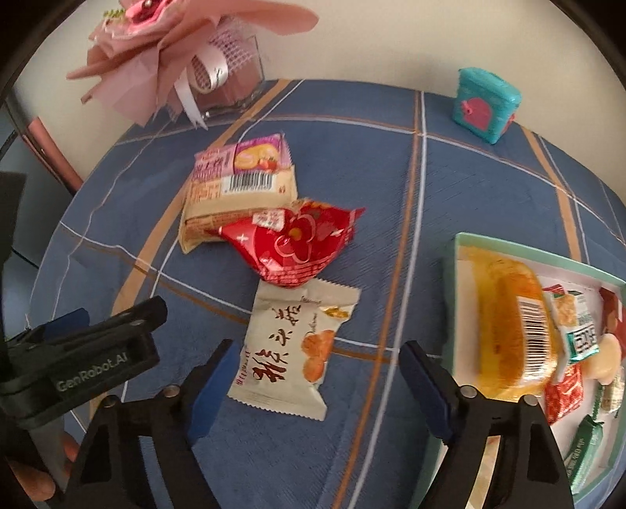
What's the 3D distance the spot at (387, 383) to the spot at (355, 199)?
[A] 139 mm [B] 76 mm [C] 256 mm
A
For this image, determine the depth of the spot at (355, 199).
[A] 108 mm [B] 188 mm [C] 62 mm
B
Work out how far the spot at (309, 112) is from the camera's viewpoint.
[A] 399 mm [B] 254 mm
B
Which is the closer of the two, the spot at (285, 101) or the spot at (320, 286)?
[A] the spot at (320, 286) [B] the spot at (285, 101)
A
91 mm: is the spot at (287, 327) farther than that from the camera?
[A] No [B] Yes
B
